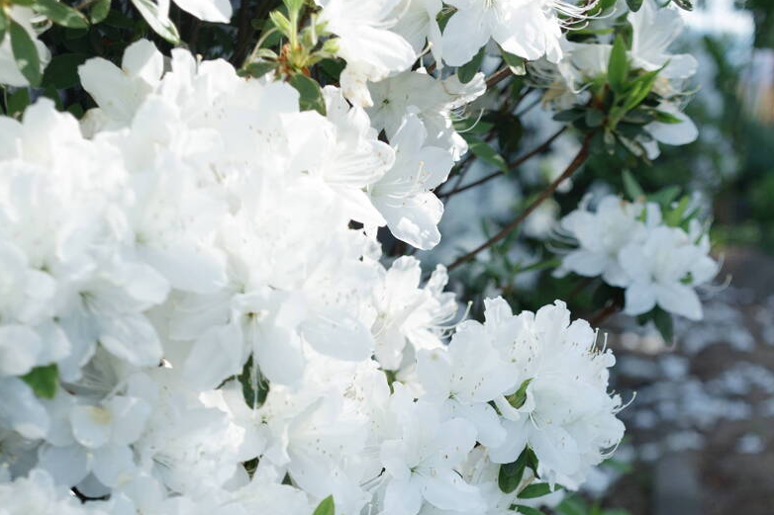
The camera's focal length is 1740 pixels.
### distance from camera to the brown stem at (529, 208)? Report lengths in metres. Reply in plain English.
Measured from the camera, the brown stem at (529, 208) is 1.367 meters away.

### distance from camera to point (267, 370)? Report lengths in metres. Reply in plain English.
Measured from the camera, point (267, 370) is 1.144 meters away.

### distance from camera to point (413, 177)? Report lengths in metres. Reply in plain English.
Measured from the camera, point (413, 177) is 1.223 meters away.

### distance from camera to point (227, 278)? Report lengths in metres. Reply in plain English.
Measured from the camera, point (227, 278) is 1.135 meters away.

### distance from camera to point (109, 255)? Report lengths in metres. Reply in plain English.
Measured from the camera, point (109, 255) is 1.109 meters away.

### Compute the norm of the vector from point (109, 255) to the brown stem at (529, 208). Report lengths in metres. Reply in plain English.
The brown stem at (529, 208) lies at a distance from point (109, 255) of about 0.388 meters.

